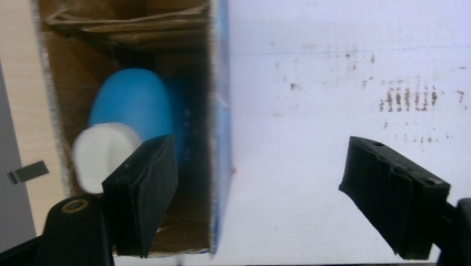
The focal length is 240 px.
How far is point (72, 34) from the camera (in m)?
0.160
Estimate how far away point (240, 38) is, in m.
0.294
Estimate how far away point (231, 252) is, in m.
0.348
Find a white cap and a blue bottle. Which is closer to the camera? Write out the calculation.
White cap: at (101, 151), depth ≈ 11.7 cm
Blue bottle: at (133, 102), depth ≈ 14.6 cm
Comparison: 11.7 < 14.6
Closer: white cap
